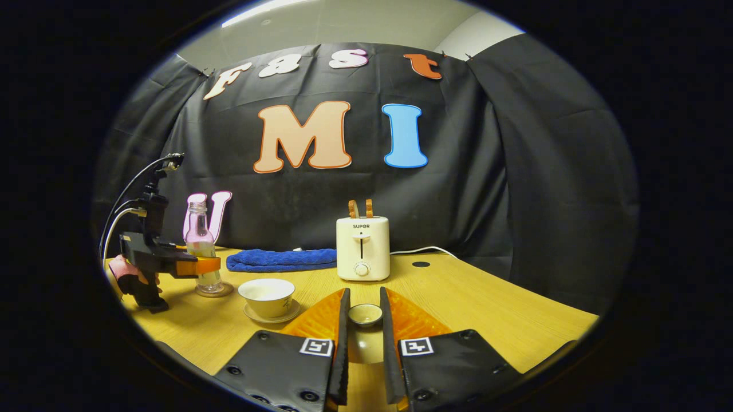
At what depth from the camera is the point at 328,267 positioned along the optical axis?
523mm

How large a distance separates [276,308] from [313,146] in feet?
1.995

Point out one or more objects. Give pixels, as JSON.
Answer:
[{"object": "open teacup", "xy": [267, 296]}, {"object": "lid", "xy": [365, 315]}]

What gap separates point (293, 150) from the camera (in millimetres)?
616

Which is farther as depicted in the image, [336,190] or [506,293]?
[336,190]

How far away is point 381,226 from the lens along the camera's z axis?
40.7cm

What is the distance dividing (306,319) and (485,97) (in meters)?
1.059

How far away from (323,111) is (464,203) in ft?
2.217

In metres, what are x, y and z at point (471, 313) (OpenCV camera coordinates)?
(0.164, 0.184, 0.214)

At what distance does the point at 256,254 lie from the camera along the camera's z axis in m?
0.479

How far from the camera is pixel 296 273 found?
0.455m

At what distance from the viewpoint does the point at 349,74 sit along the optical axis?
61.9cm

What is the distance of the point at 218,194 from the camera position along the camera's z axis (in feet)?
2.006

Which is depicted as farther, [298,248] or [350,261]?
[298,248]

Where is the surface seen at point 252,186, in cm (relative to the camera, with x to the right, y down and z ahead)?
(-46.3, -10.9, 62.8)

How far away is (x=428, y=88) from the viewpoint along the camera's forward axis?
2.125 ft

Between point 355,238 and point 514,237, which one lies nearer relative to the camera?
point 355,238

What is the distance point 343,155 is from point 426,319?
0.640m
